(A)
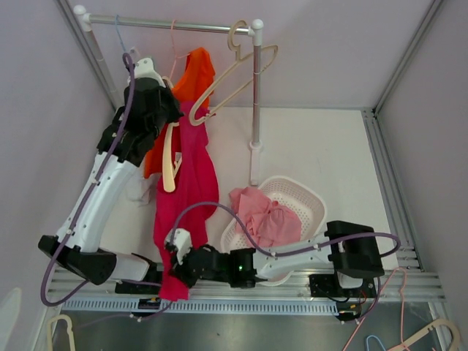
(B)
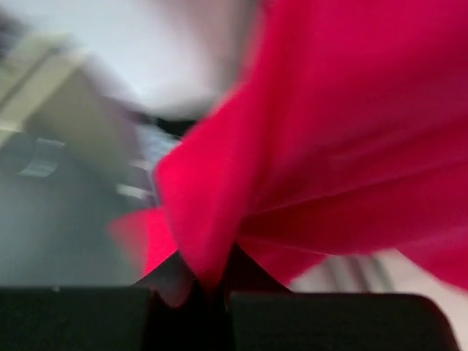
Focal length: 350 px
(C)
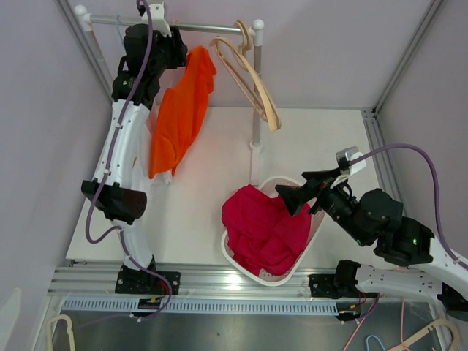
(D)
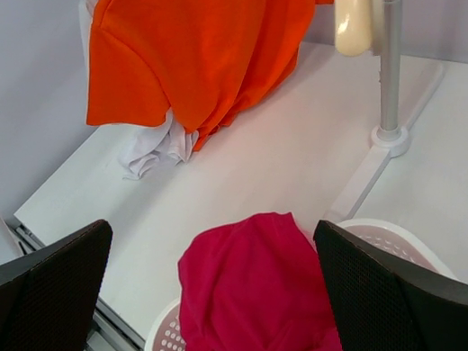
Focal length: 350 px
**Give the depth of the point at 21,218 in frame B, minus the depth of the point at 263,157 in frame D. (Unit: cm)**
-30.6 centimetres

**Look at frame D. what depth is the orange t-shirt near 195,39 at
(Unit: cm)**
53.1 centimetres

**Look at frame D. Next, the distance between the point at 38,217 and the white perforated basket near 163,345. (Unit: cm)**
46.7 centimetres

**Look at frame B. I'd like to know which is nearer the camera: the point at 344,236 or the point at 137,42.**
The point at 137,42

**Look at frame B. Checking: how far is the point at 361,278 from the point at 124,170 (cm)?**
21.9 centimetres

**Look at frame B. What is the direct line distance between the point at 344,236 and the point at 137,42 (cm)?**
12.1 centimetres

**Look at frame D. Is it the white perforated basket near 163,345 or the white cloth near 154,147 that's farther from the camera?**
The white cloth

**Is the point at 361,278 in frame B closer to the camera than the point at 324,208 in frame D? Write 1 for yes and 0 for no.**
1

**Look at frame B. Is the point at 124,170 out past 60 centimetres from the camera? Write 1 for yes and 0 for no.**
0

